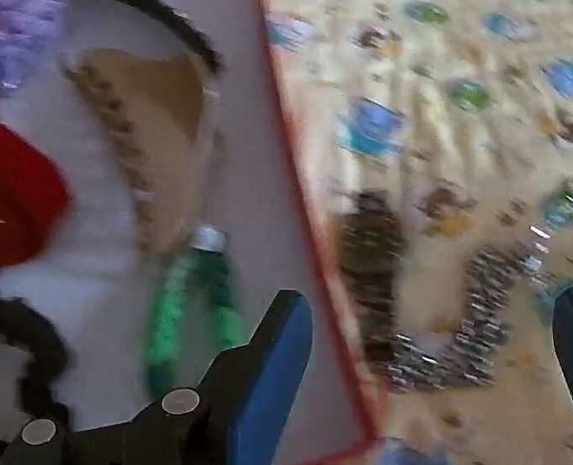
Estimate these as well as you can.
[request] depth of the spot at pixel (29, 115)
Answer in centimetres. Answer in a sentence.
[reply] Along the camera's viewing axis, the spot at pixel (29, 115) is 25.2 centimetres out.
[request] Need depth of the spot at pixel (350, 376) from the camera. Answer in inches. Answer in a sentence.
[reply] Seen from the camera, the spot at pixel (350, 376) lies at a depth of 8.3 inches.
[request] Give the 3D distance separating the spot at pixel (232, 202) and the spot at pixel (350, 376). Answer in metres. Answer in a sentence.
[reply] The estimated distance from the spot at pixel (350, 376) to the spot at pixel (232, 202) is 0.094 metres.
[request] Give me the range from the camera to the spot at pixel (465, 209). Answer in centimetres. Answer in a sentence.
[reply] The z-distance from the camera to the spot at pixel (465, 209) is 24.7 centimetres.
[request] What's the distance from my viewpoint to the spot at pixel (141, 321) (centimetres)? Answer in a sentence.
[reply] Measured from the camera, the spot at pixel (141, 321) is 21.8 centimetres away.
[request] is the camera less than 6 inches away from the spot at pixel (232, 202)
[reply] no
